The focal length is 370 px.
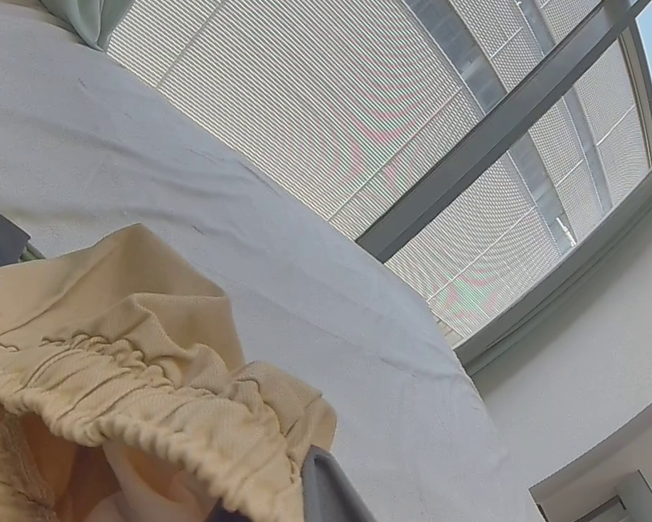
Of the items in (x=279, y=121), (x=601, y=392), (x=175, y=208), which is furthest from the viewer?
(x=601, y=392)

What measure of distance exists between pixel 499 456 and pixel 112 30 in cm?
166.6

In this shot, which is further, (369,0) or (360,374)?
(369,0)

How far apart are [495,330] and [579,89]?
1.29m

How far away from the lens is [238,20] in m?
0.98

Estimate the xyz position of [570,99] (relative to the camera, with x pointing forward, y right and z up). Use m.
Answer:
(1.423, 1.111, 0.711)

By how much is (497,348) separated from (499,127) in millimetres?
1222

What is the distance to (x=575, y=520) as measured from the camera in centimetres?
181.8

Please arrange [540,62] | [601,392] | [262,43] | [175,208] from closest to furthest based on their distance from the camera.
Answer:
[175,208] < [262,43] < [540,62] < [601,392]

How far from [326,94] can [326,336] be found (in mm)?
902

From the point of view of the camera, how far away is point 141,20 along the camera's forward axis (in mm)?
882

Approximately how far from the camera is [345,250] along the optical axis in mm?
1249

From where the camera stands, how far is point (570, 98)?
1423 mm

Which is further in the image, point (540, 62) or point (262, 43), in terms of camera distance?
point (540, 62)

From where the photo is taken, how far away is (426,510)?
50.6 cm

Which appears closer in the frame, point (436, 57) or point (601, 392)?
point (436, 57)

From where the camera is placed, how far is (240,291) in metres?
0.55

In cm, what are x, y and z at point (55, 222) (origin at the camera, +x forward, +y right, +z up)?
(33.3, -29.2, 4.2)

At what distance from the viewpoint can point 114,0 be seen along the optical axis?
0.75 meters

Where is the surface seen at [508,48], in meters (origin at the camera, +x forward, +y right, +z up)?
(1.307, 0.759, 0.852)

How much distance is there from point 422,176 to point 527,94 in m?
0.57

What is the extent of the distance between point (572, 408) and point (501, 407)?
392 millimetres

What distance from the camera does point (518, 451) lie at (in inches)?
69.06
